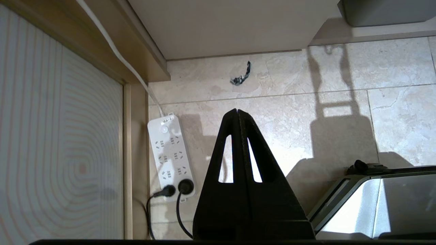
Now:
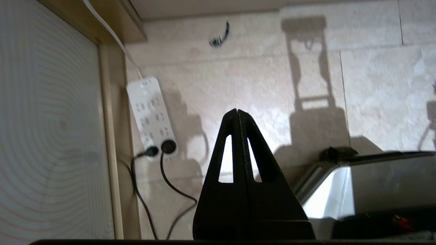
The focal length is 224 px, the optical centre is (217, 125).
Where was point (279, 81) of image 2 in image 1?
[302, 119]
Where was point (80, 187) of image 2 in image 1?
[92, 230]
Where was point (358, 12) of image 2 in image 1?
[384, 51]
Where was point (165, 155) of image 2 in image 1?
[181, 195]
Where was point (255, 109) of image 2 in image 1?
[277, 148]
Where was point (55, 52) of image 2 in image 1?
[82, 93]
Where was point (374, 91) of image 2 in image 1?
[409, 132]
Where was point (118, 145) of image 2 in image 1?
[135, 183]
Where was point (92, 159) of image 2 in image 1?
[107, 199]
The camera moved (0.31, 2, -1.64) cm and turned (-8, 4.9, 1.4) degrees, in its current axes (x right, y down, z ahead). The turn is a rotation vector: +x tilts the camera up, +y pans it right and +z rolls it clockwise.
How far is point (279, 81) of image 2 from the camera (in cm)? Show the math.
Same point in image 1: (302, 119)
Lens distortion: small
Without the rotation = (302, 119) rotated by (8, -4.9, -1.4) degrees = (281, 86)
Parallax in y = 86 - 81 = 5 px, too small to triangulate
Depth ~ 62.3 cm
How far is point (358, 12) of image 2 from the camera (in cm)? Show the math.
Same point in image 1: (384, 51)
Lens distortion: small
Without the rotation = (384, 51) rotated by (8, -4.9, -1.4) degrees = (362, 16)
Parallax in x = 362 - 358 = 4 px, too small to triangulate
Depth ~ 62.9 cm
